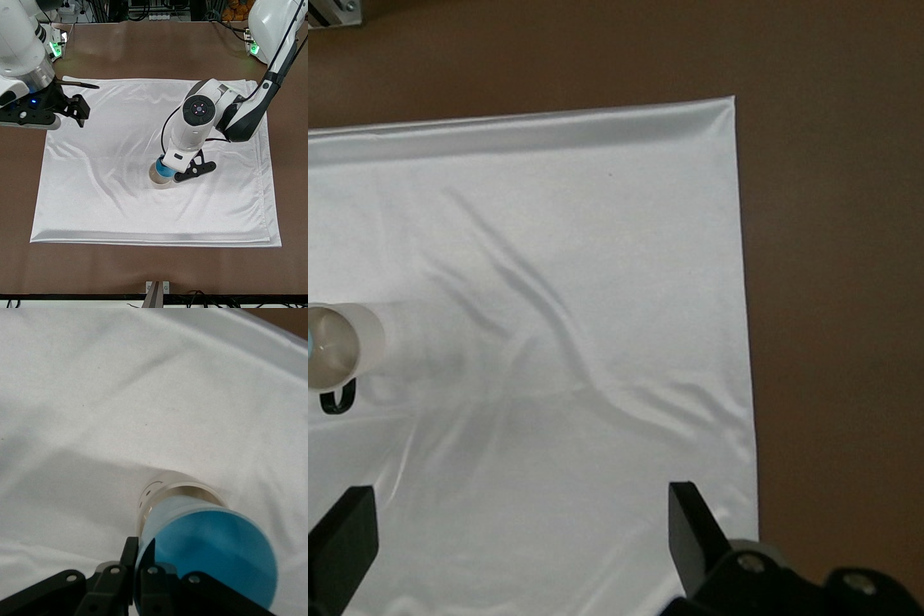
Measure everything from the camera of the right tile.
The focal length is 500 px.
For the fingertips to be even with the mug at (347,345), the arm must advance 0.35 m.
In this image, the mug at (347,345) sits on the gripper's left.
